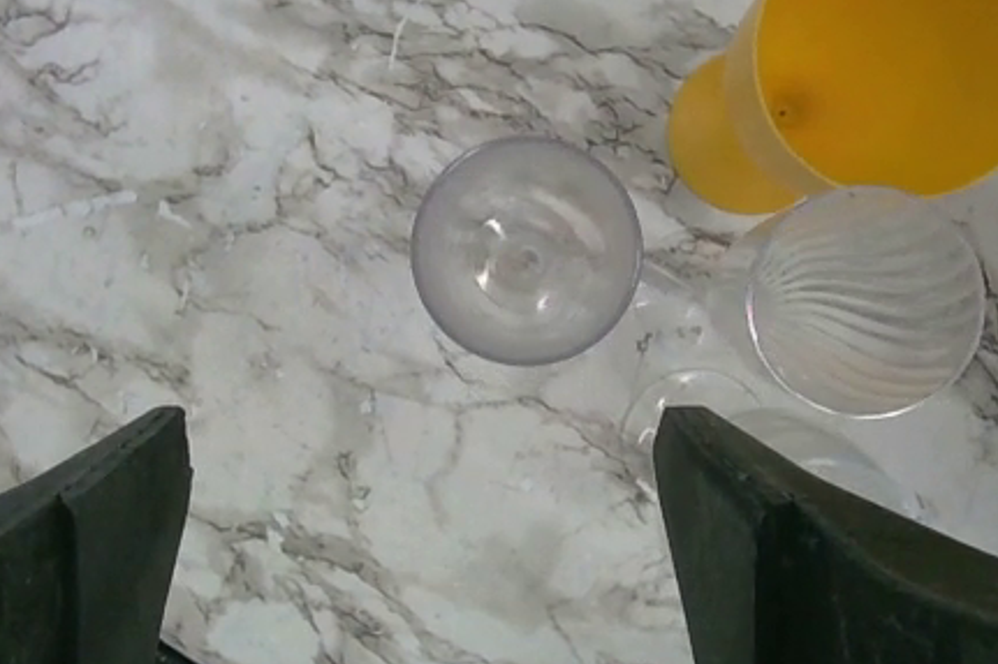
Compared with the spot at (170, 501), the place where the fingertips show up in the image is higher.
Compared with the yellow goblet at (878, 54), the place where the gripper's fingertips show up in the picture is lower.
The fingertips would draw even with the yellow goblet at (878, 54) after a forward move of 167 millimetres.
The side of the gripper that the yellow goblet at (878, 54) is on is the right.
